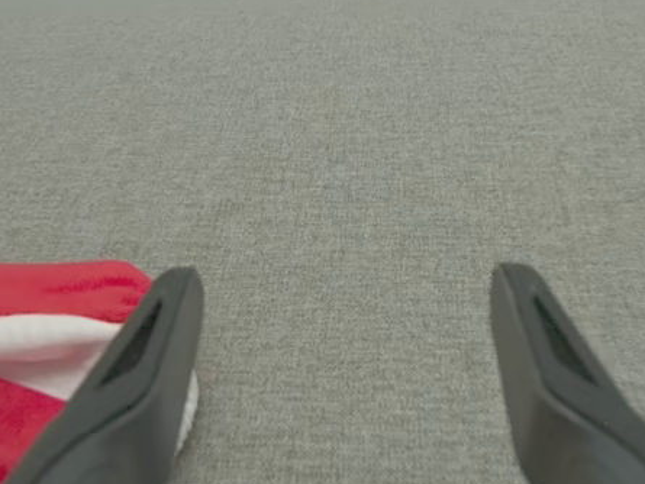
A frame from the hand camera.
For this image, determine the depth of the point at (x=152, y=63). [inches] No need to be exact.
12 inches
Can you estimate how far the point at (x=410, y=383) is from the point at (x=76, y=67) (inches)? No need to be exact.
9 inches
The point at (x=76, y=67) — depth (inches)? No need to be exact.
12 inches
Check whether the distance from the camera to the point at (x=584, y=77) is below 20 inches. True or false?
true
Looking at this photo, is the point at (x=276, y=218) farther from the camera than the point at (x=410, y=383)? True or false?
true
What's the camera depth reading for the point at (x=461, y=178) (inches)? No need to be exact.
9 inches
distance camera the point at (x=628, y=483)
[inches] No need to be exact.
3 inches
